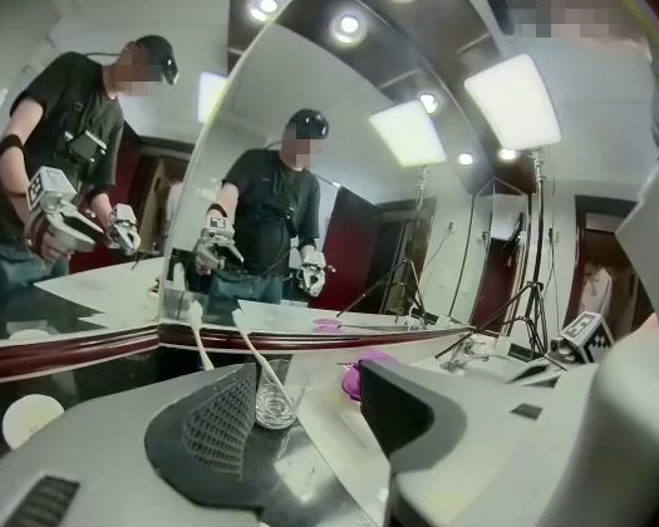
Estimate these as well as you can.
From the lens, pixel (269, 372) is about 26.5 centimeters away.
Between pixel (455, 177) and pixel (269, 311), the object deeper in the scene is pixel (455, 177).
The range from the camera to pixel (212, 350) is 24.7 centimeters.
In this image, the depth of pixel (427, 128) is roughly 78.1 centimeters.
In this image, the depth of pixel (208, 367) is roughly 20.4 centimeters.
